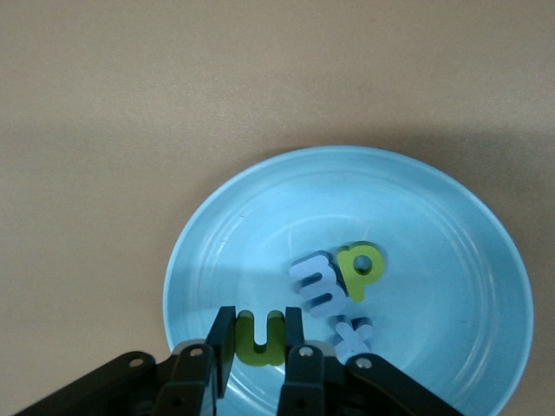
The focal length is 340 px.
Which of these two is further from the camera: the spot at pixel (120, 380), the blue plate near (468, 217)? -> The blue plate near (468, 217).
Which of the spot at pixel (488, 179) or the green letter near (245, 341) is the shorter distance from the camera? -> The green letter near (245, 341).
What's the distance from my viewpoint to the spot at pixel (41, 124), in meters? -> 0.210 m.
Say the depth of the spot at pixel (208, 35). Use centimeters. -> 18.5 cm.
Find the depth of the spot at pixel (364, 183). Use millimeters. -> 180 mm.
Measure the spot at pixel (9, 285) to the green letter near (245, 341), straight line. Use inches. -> 7.9 in.
